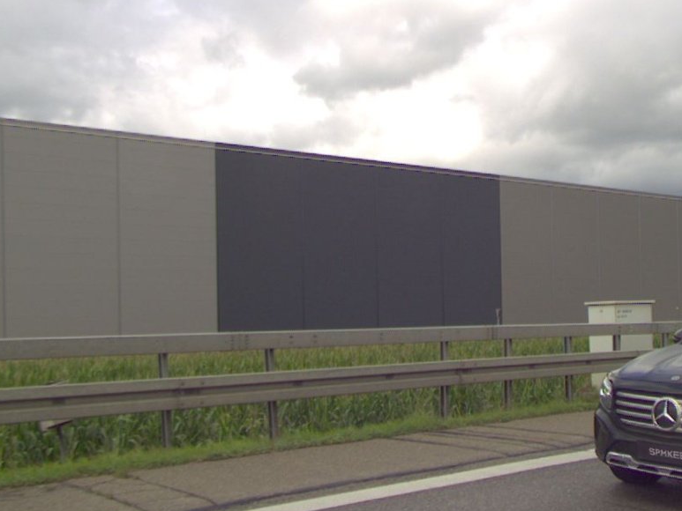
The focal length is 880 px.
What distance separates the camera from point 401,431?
10.1 metres

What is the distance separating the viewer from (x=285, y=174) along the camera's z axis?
67.8 meters

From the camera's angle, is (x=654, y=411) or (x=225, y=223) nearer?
(x=654, y=411)

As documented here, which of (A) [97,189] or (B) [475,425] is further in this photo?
(A) [97,189]

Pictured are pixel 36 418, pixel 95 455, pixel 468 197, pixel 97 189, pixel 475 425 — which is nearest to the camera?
pixel 36 418

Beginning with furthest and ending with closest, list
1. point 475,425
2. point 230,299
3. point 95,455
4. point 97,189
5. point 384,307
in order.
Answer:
point 384,307 → point 230,299 → point 97,189 → point 95,455 → point 475,425

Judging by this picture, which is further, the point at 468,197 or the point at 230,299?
the point at 468,197

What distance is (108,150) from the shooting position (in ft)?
196

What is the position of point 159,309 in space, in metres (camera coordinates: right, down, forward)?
(-12.47, 3.62, 61.22)

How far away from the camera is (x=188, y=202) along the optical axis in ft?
207

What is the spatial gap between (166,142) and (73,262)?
34.2ft

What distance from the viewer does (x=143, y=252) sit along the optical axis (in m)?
60.8

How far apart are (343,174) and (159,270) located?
57.7ft

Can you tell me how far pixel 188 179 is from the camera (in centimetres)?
6317

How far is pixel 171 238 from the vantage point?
204 ft

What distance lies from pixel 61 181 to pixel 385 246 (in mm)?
26786

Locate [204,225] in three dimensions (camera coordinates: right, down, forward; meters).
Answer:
(-9.73, -2.04, 63.64)

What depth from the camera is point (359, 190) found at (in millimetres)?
71916

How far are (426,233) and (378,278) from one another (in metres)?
6.54

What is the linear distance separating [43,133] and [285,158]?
18000 mm

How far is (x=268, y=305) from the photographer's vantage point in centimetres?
6625

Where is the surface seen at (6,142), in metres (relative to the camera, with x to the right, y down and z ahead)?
(-20.67, -6.71, 55.98)

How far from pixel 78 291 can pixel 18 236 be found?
16.2 feet
